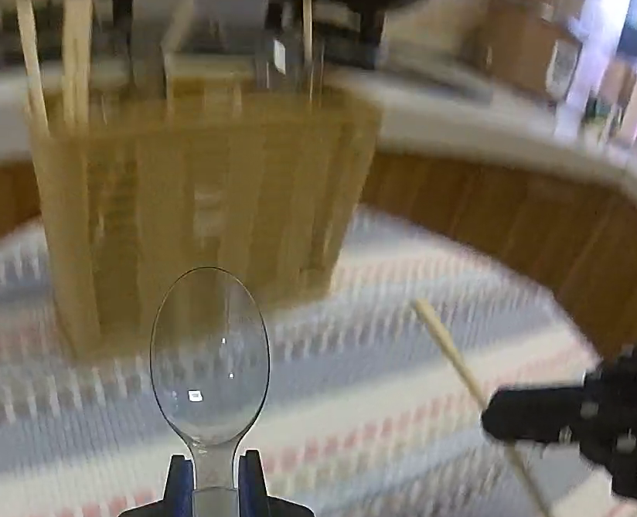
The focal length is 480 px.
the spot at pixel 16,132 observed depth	29 cm
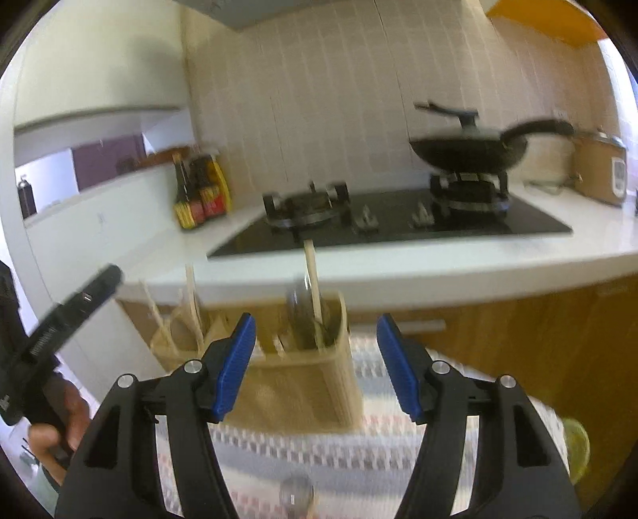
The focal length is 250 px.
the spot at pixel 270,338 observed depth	24 cm
